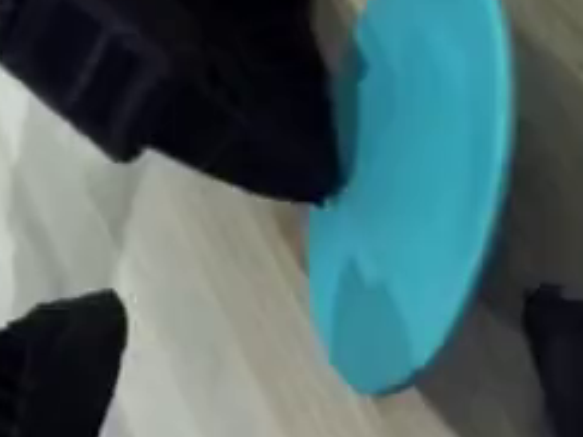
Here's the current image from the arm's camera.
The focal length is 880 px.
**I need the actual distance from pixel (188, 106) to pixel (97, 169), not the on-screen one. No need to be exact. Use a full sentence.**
Measured in 3D, the distance from pixel (188, 106) to pixel (97, 169) is 17 centimetres.

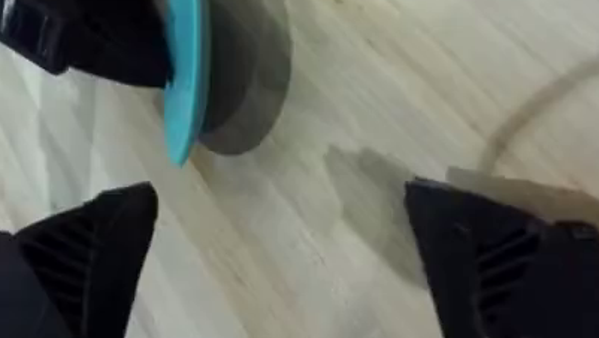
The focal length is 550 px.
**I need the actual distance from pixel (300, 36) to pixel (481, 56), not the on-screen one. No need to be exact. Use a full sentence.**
Measured in 3D, the distance from pixel (300, 36) to pixel (481, 56) is 9 centimetres.

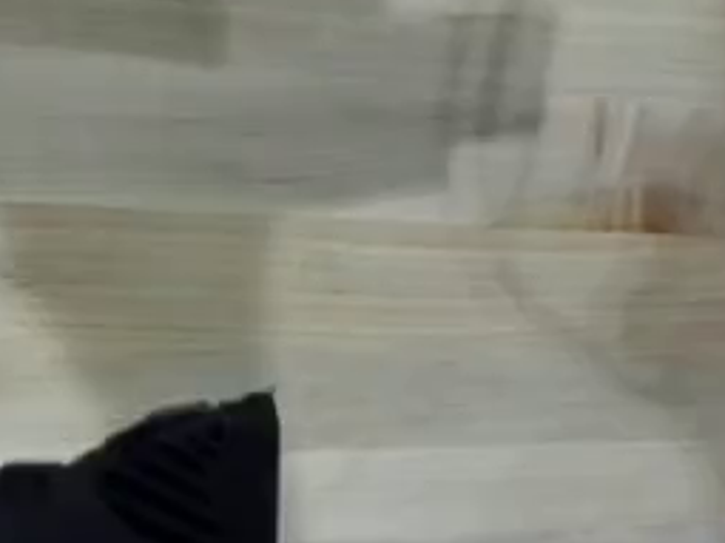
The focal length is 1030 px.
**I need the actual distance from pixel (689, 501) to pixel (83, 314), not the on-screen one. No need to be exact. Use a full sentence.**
Measured in 3D, the distance from pixel (689, 501) to pixel (83, 314) is 28 centimetres.

